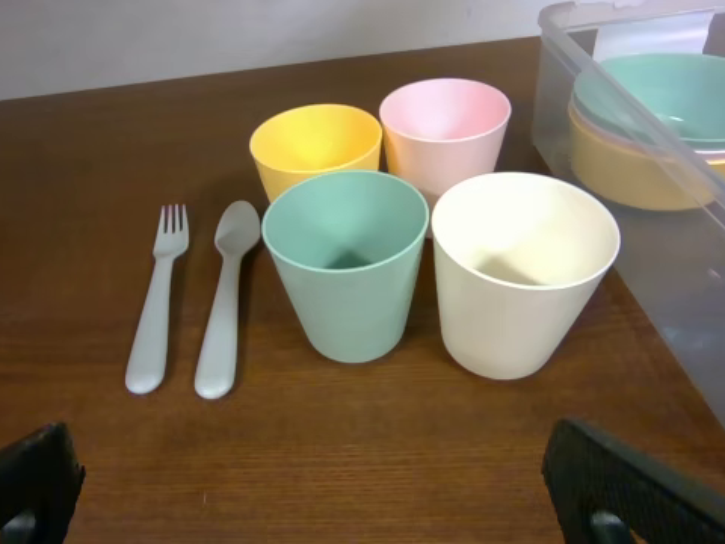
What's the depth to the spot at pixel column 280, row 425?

9.8in.

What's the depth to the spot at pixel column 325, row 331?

9.8in.

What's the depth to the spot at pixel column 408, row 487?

8.9in.

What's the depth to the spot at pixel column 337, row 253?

11.4in.

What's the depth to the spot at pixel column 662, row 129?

9.4in.

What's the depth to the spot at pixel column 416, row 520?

8.5in.

